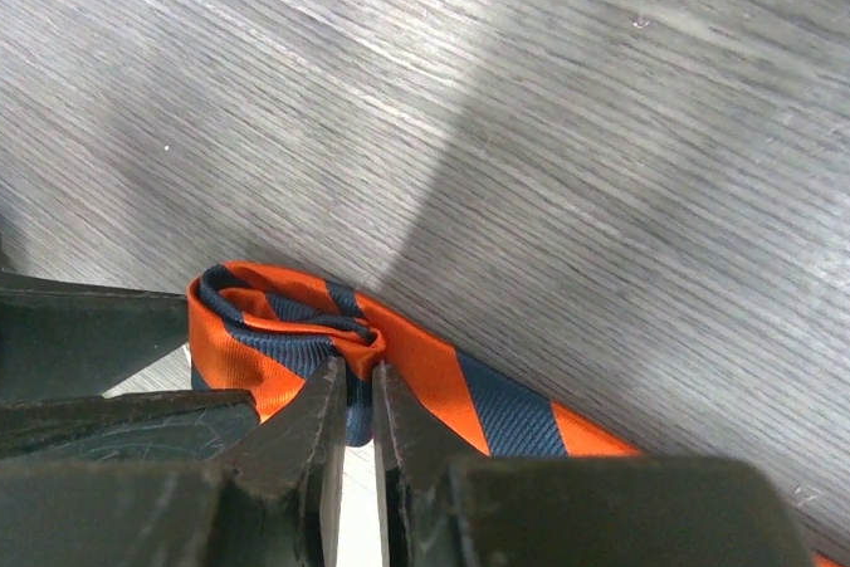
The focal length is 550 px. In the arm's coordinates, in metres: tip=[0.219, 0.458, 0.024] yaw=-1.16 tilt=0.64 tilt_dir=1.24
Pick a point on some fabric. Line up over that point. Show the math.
Fabric: at (277, 317)
Where the gripper would land: (378, 351)
Offset right in the image ≈ -0.025 m
Offset up in the image ≈ 0.011 m
Image right, in the arm's axes = (cos(yaw), sin(yaw)) = (cos(-1.16), sin(-1.16)) = (0.399, -0.917)
Image up, in the arm's axes = (-sin(yaw), cos(yaw)) = (0.917, 0.399)
Move = offset right × image right + offset up × image up = -0.025 × (0.399, -0.917) + 0.011 × (0.917, 0.399) = (0.000, 0.027) m
Goal = tip + move = (0.219, 0.458) + (0.000, 0.027) = (0.219, 0.485) m
Length of the move = √(0.000² + 0.027²) = 0.027 m
Lined up already (within 0.02 m)? 0.027 ≥ 0.02, so no
